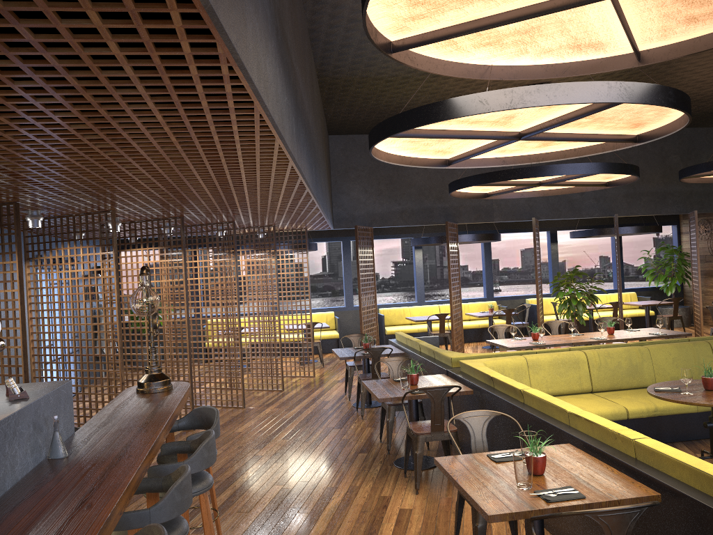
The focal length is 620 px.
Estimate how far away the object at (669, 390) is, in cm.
525.9
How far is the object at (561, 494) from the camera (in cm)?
307.6
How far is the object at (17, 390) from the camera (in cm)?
305.4
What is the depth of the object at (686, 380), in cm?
509.2
